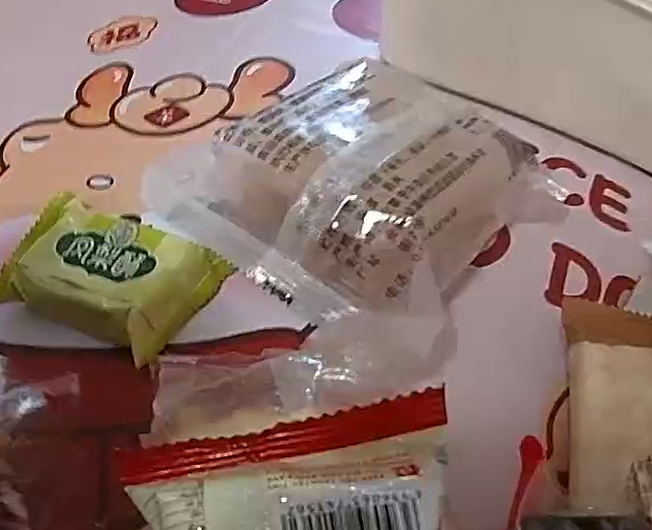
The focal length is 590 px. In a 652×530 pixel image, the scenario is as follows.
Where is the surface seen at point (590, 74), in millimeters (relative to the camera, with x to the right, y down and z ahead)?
(111, -89, 227)

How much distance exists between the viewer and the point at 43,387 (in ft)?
0.488

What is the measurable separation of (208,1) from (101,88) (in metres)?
0.095

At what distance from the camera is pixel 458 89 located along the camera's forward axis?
263 mm

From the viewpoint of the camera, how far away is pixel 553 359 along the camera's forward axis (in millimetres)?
186

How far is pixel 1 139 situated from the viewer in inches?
9.23

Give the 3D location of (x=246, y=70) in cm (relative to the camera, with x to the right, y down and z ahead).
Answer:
(-3.6, -9.4, 26.7)

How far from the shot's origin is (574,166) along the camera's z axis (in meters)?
0.249

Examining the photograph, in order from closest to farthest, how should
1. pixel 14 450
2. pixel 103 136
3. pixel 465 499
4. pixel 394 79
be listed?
pixel 14 450 < pixel 465 499 < pixel 394 79 < pixel 103 136

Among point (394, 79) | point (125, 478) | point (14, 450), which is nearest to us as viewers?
point (125, 478)

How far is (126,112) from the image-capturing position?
24.5 centimetres

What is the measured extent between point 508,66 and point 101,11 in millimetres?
223

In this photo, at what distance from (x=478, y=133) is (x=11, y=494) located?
176mm

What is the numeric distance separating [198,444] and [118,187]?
14.0cm

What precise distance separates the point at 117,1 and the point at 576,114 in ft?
0.842

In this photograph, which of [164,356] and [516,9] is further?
[516,9]

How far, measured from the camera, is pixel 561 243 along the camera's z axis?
0.218m

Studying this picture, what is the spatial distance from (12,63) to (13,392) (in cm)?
21.7

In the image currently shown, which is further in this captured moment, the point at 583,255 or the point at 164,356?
the point at 583,255

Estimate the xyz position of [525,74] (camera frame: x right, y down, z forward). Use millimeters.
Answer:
(86, -89, 242)

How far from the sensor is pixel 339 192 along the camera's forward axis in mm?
159

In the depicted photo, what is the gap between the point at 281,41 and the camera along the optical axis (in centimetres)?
28.5
